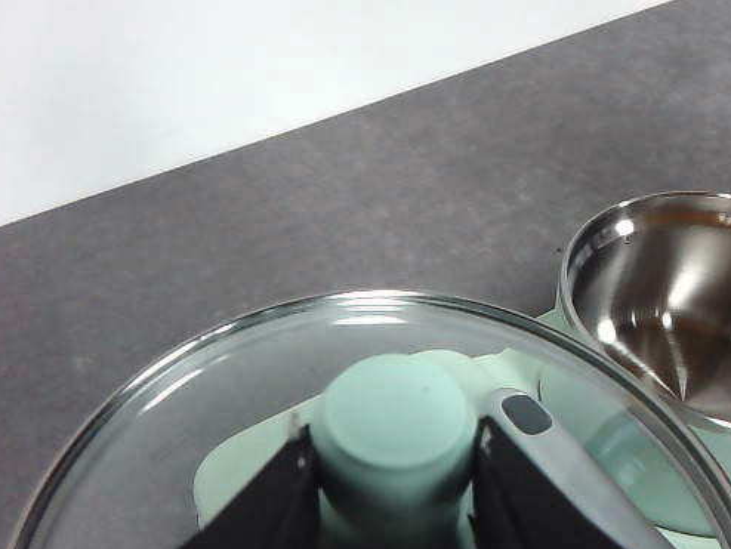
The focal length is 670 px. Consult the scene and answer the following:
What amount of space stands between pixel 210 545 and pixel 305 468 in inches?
0.85

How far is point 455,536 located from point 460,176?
0.527 meters

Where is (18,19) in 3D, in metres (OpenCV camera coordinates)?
(-0.263, -0.194, 0.529)

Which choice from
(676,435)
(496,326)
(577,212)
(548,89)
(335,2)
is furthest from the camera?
(548,89)

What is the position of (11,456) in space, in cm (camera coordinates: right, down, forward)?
(-22.6, 11.7, 44.2)

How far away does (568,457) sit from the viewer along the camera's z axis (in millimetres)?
172

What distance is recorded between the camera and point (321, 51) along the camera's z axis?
0.663m

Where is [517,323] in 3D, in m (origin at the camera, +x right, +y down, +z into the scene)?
(0.041, 0.013, 0.182)

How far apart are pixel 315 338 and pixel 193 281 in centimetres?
38.1

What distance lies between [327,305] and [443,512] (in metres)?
0.088

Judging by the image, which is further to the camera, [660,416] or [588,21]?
[588,21]

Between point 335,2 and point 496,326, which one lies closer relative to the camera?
point 496,326

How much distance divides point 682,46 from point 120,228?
25.00 inches

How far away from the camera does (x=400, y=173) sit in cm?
62.9

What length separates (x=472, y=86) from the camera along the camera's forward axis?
2.402ft

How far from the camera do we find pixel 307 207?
60.5 cm

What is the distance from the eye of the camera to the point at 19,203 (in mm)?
615

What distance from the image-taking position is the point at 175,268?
562 millimetres

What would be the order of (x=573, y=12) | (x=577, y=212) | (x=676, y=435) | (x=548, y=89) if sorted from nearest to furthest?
1. (x=676, y=435)
2. (x=577, y=212)
3. (x=548, y=89)
4. (x=573, y=12)

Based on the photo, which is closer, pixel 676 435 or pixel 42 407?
pixel 676 435

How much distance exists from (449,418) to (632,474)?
3.36 inches

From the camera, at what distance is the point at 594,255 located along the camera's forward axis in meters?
0.352

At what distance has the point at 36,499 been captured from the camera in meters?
0.151
